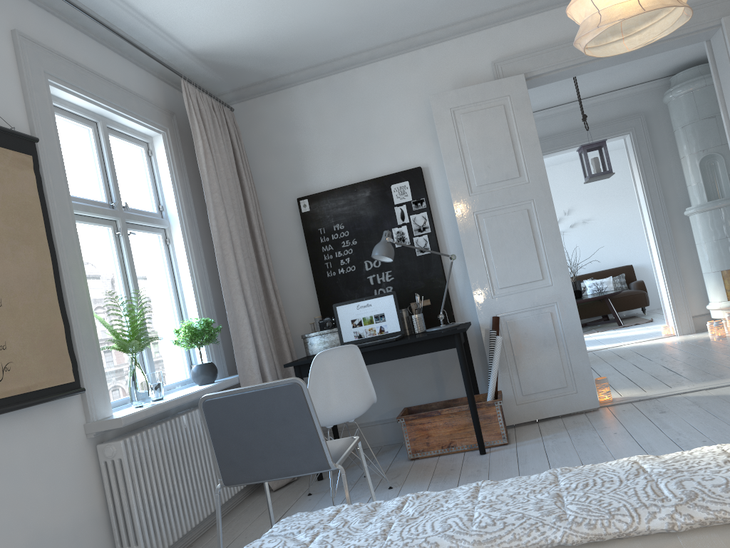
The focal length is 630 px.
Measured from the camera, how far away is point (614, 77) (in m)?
6.55

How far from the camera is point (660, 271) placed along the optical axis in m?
7.08

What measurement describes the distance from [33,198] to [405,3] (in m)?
2.54

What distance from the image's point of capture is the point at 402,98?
4593 millimetres

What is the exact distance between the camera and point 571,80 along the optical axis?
6350mm

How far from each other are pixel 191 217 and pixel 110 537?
2.07 meters

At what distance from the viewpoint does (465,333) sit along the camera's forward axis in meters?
4.29

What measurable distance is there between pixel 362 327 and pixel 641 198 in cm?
451

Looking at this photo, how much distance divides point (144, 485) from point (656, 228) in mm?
6138

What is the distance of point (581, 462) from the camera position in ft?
10.5

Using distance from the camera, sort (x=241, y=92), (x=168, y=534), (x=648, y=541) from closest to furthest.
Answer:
(x=648, y=541)
(x=168, y=534)
(x=241, y=92)

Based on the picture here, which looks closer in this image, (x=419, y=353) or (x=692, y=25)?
(x=419, y=353)

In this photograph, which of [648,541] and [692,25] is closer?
[648,541]

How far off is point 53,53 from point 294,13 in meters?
1.42

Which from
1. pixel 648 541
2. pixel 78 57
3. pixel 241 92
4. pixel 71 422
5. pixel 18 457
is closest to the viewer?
pixel 648 541

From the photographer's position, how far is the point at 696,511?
0.90 metres

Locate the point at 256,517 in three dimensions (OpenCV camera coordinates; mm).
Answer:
(-590, 1267, 3453)

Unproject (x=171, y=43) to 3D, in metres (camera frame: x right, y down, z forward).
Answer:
(-1.18, -1.48, 3.85)

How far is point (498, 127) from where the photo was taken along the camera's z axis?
4.34 meters

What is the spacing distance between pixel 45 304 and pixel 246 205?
6.85 ft

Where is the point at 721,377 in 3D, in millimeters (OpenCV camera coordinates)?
(2514, 649, 4454)

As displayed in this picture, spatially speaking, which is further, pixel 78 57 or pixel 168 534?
pixel 78 57

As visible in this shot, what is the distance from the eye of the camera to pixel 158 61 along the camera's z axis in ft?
12.2
